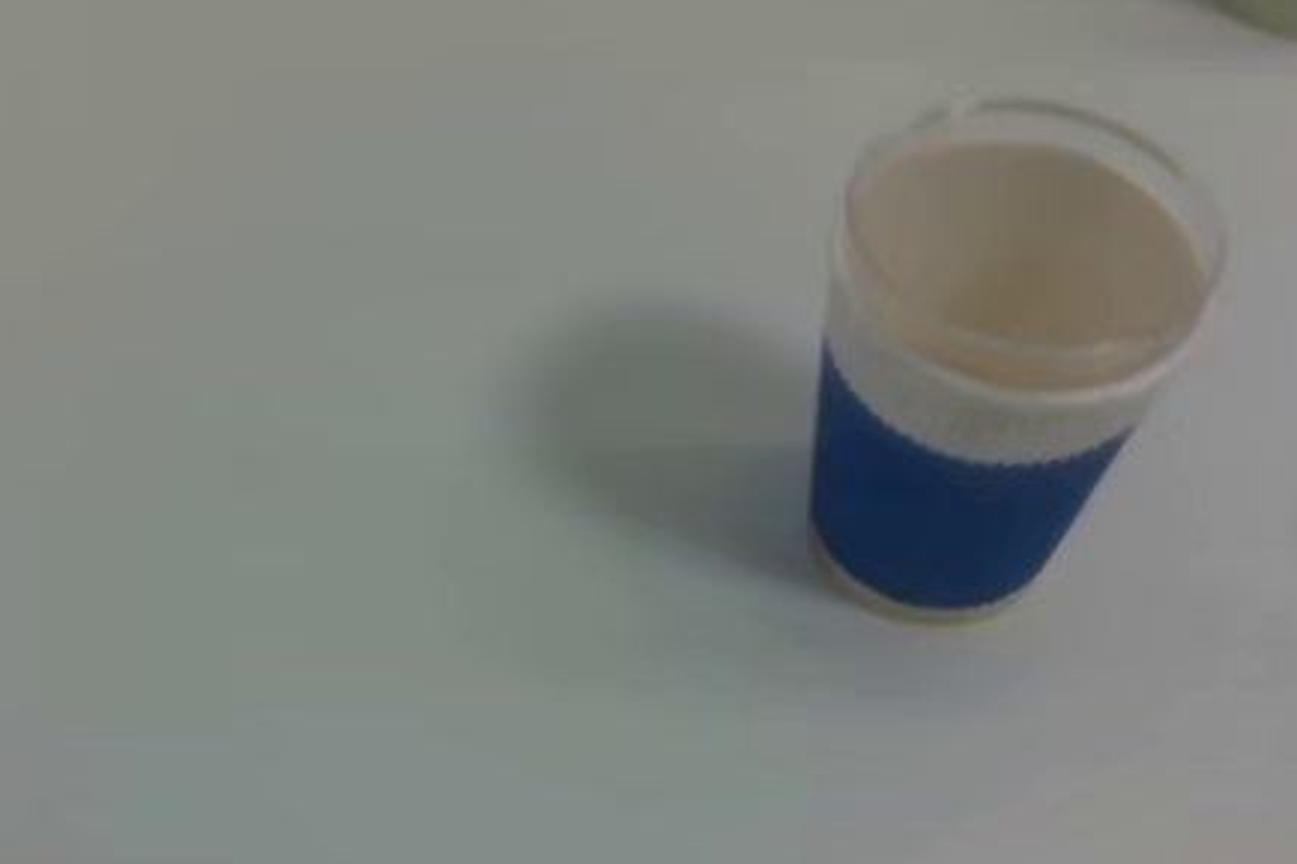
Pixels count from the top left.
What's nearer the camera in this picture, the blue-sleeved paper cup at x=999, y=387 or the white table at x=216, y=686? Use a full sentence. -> Looking at the blue-sleeved paper cup at x=999, y=387 and the white table at x=216, y=686, the camera sits closer to the blue-sleeved paper cup.
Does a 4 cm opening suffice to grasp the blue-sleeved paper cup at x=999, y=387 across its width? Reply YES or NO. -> NO
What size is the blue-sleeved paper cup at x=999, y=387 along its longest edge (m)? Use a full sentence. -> At full length, the blue-sleeved paper cup at x=999, y=387 measures close to 0.106 m.
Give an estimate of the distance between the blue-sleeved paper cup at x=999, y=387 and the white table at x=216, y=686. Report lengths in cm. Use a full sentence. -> A straight line from the blue-sleeved paper cup at x=999, y=387 to the white table at x=216, y=686 would be 16.8 cm long.
